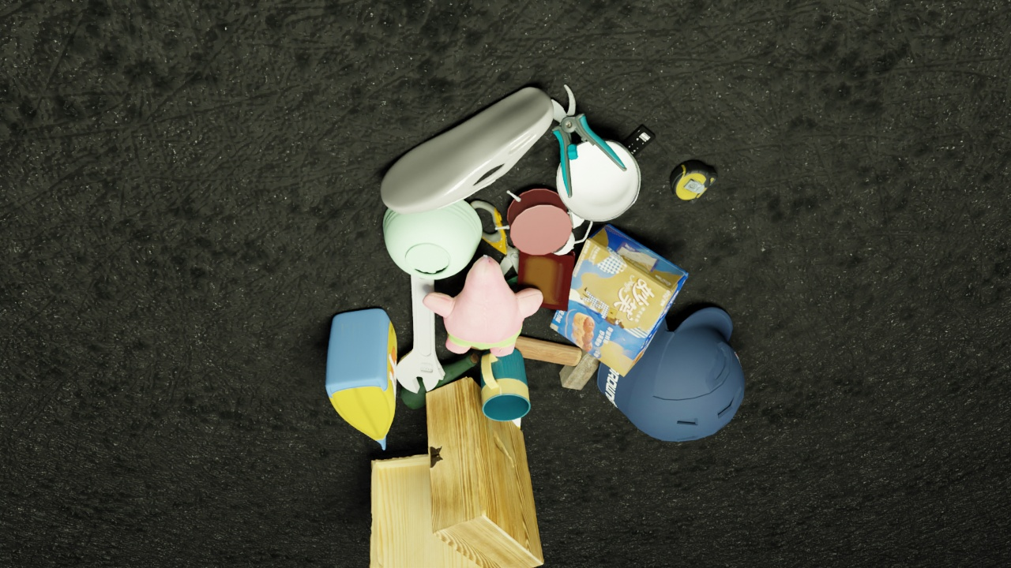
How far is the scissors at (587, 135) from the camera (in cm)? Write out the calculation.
Edge pixels: (564, 85), (571, 196)
Physical span across the line of sight ≈ 15.1 cm
Span in the image = √((571 - 564)² + (196 - 85)²) = 111 px
Focal length ≈ 720 px
Depth = focal length · physical span / span in the image = 720 · 15.1 / 111 = 97.9 cm
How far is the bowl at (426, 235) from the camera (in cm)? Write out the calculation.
Edge pixels: (383, 234), (482, 234)
Physical span across the line of sight ≈ 14.8 cm
Span in the image = 482 - 383 = 99 px
Depth = focal length · physical span / span in the image = 720 · 14.8 / 99 = 107.6 cm
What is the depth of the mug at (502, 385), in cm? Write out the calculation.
Edge pixels: (514, 350), (513, 420)
Physical span across the line of sight ≈ 12.3 cm
Span in the image = √((514 - 513)² + (420 - 350)²) = 70 px
Depth = focal length · physical span / span in the image = 720 · 12.3 / 70 = 126.5 cm
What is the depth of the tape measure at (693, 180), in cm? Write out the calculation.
Edge pixels: (669, 178), (717, 178)
Physical span across the line of sight ≈ 7.2 cm
Span in the image = 717 - 669 = 48 px
Depth = focal length · physical span / span in the image = 720 · 7.2 / 48 = 108.0 cm
